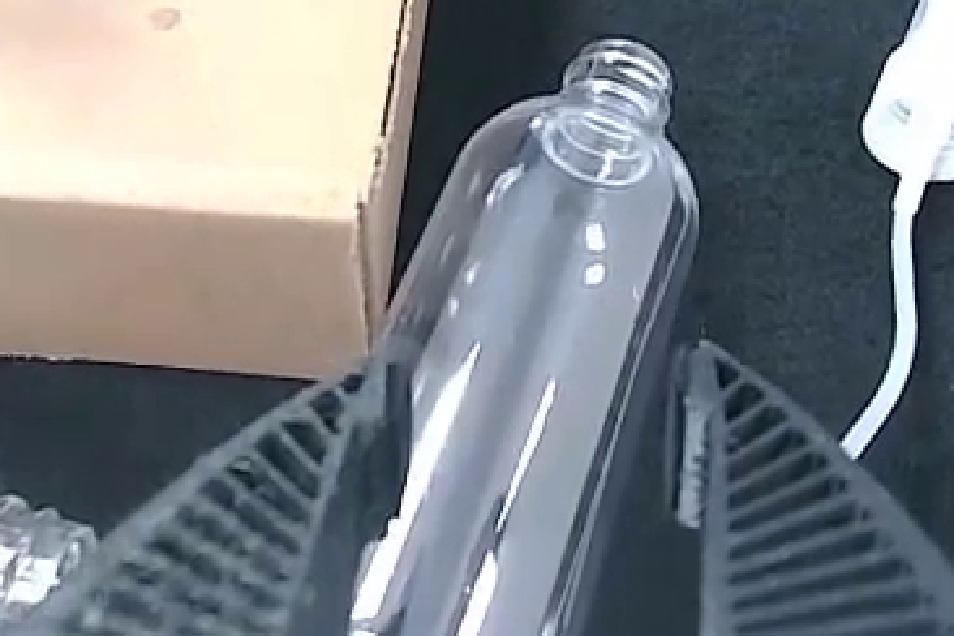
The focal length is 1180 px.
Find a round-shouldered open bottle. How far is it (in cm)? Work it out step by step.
Location: (538, 280)
Edges: (392, 347), (634, 419)
Span in the image = √((634 − 392)² + (419 − 347)²) = 252 px
Actual span ≈ 3.6 cm
Distance from the camera = focal length × actual span / span in the image = 1180 × 3.6 / 252 = 16.9 cm
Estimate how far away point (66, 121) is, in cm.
22.6
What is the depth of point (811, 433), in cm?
11.5
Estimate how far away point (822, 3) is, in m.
0.250
